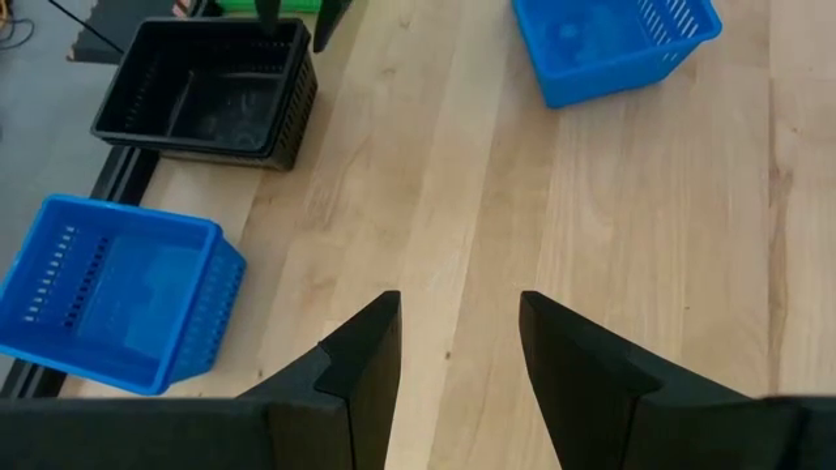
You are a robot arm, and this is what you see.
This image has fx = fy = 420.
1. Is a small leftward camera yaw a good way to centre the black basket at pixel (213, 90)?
Yes
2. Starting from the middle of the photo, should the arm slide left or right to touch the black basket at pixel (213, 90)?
Left
